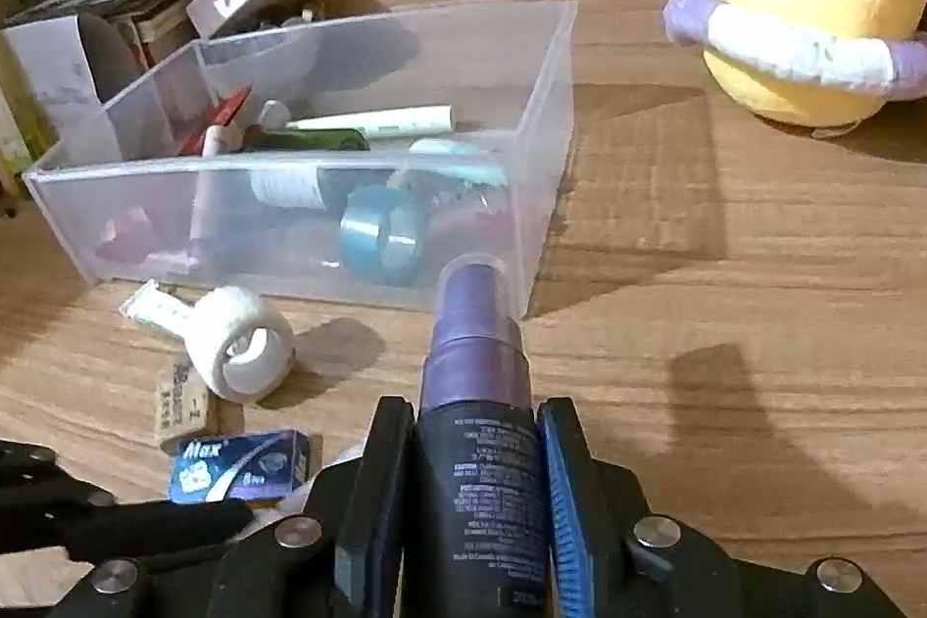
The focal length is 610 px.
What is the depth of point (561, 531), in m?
0.09
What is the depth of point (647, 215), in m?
0.27
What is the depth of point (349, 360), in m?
0.23
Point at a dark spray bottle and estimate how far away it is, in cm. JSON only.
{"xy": [477, 509], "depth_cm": 9.2}
